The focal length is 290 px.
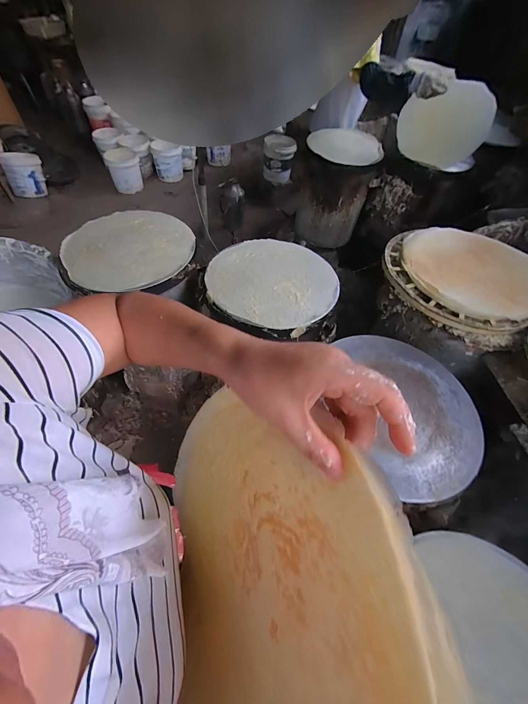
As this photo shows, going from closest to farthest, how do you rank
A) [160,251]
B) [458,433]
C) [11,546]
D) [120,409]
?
[11,546]
[458,433]
[160,251]
[120,409]

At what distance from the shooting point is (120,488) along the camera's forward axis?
23.0 centimetres

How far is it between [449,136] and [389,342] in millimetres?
1120

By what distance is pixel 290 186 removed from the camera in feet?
7.83

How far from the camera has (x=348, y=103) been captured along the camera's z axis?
1.42 m

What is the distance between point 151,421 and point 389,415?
4.588 ft

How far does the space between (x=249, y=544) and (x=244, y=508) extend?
0.03 m

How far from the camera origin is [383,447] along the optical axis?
1.823ft

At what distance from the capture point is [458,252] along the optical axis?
78.1 cm

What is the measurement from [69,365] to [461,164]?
176.2 cm

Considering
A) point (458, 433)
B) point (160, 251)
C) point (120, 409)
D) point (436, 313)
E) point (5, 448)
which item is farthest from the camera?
point (120, 409)

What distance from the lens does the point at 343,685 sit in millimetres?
184

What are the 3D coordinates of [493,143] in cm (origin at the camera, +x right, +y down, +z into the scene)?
(109.9, -100.0, 140.7)

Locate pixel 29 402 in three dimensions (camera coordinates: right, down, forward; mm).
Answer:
(-161, 35, 201)

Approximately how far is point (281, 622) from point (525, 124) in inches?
73.45

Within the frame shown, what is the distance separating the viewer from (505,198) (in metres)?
1.34

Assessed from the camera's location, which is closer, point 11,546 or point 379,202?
point 11,546

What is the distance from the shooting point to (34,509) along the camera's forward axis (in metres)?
0.17

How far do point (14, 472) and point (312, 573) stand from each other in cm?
21.1

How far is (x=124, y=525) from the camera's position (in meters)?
0.23

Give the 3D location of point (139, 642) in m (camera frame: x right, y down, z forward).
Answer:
(-0.099, 0.232, 0.234)

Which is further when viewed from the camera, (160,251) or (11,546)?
(160,251)

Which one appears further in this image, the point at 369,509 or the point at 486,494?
the point at 486,494
